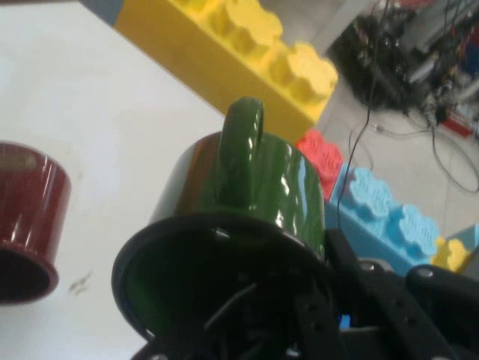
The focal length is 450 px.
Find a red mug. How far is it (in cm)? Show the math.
Position in the image: (35, 187)
Opposite edges: (35, 150), (35, 299)
Size in the image = 299 - 150 = 149 px
Actual size: about 11.3 cm
Depth = focal length * actual size / size in the image = 450 * 11.3 / 149 = 34.1 cm
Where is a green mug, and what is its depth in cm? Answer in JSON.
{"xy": [238, 217], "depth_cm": 13.3}
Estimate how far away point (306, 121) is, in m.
0.909
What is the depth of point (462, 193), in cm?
205.9
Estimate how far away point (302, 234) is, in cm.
14.2
